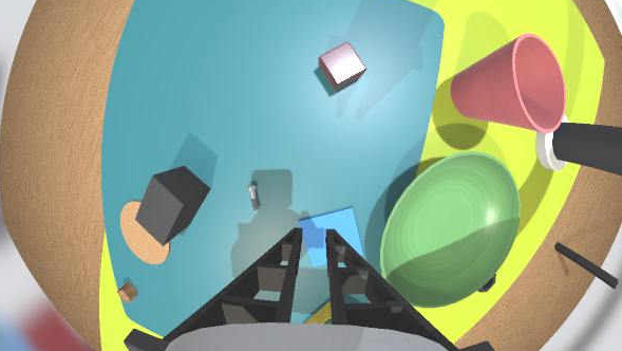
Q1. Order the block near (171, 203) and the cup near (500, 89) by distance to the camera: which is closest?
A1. cup

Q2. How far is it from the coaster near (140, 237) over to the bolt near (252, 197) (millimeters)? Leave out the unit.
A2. 191

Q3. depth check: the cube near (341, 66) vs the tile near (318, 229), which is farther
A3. tile

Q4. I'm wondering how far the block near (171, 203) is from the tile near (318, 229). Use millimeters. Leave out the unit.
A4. 152

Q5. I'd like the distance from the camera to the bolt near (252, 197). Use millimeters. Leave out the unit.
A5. 236

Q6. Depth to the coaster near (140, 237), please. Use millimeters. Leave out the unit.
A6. 258

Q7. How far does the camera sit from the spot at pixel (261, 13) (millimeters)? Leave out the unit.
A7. 206

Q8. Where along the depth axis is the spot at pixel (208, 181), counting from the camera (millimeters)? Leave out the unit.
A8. 243

